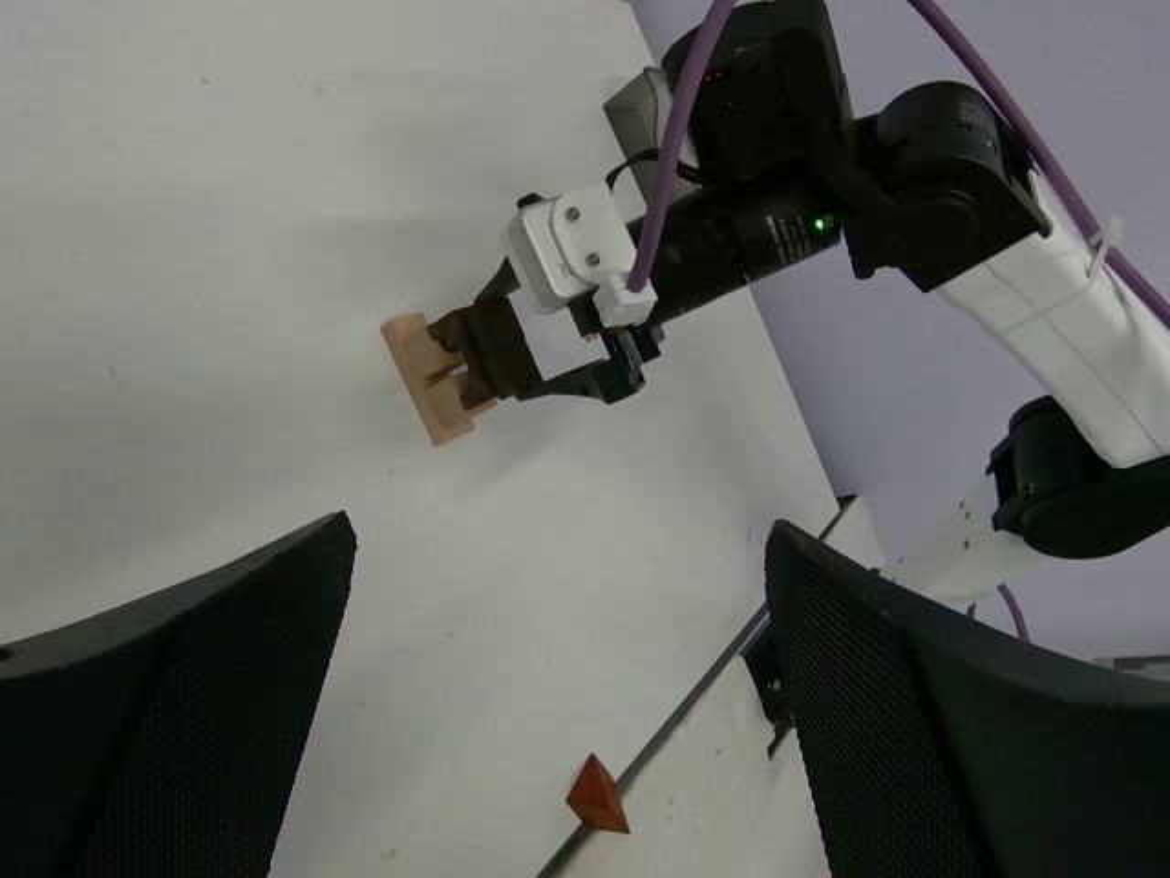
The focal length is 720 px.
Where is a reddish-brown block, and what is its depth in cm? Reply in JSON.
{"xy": [595, 800], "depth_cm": 50.0}
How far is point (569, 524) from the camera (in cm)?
57.2
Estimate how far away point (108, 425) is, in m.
0.355
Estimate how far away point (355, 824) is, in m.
0.393
